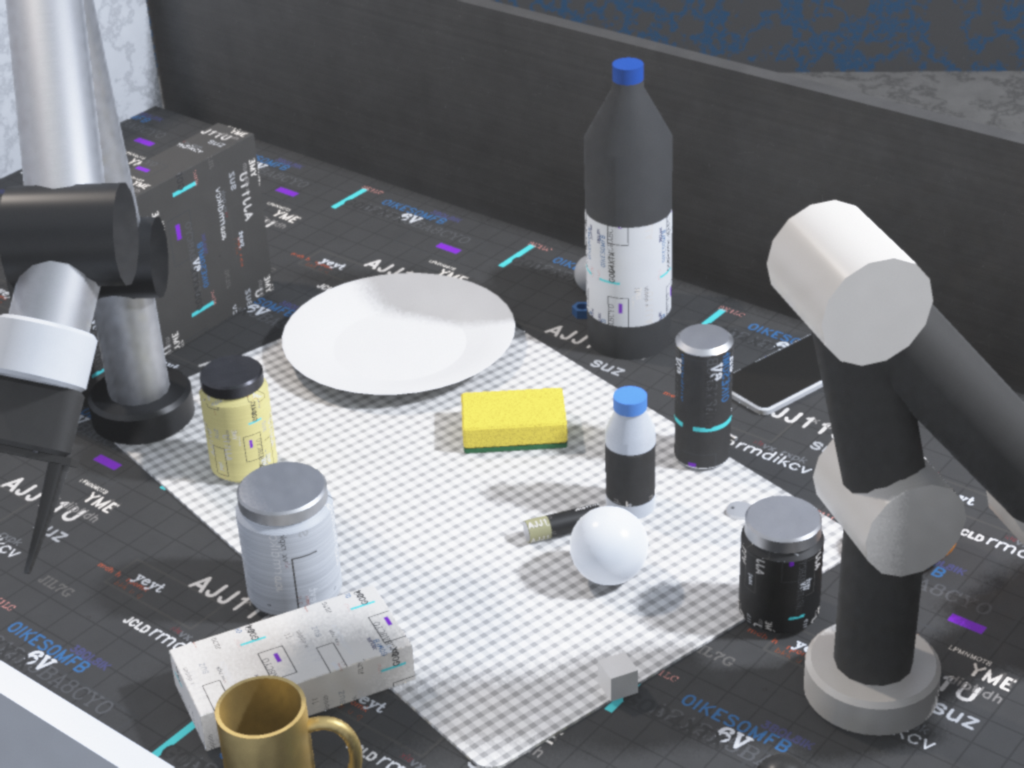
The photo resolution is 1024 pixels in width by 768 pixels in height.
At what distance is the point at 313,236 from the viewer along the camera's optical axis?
2.133 metres

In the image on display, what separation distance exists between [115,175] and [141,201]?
18.7cm

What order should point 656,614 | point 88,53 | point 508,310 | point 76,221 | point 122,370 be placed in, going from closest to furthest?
1. point 76,221
2. point 88,53
3. point 656,614
4. point 122,370
5. point 508,310

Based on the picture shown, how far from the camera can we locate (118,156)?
1.628m

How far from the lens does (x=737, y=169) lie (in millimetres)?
1929

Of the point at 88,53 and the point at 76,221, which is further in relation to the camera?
the point at 88,53

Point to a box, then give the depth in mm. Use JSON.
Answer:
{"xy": [303, 651], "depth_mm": 1451}

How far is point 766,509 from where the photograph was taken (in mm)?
1483

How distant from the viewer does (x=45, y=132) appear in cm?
135.5

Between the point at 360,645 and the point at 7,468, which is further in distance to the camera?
the point at 7,468

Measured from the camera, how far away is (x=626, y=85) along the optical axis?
174.0 centimetres

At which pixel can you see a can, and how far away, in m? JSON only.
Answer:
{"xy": [703, 396], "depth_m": 1.653}

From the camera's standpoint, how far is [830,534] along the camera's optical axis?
1613 millimetres

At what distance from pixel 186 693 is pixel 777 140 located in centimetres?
85.8

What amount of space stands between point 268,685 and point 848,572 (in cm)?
44.2

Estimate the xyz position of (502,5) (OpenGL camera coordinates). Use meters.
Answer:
(-0.011, 0.431, -2.053)

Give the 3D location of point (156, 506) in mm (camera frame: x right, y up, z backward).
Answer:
(-334, -115, -1693)

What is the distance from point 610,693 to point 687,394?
0.333m

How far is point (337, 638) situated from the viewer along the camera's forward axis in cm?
146.3
